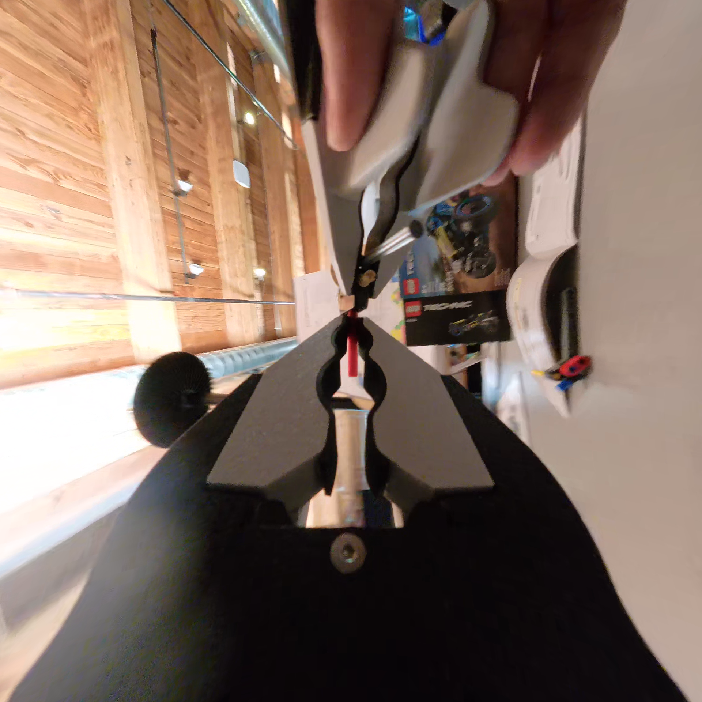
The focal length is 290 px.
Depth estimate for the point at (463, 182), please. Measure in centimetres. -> Around 10.0 centimetres.
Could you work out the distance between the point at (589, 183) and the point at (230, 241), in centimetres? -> The distance is about 403.7 centimetres.
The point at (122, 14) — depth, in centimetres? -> 228.6 centimetres, roughly.
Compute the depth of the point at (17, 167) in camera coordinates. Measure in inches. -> I'd say 76.9 inches.
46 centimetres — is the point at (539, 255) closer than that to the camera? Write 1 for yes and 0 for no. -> 1
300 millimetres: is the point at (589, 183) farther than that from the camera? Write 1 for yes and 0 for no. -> 0
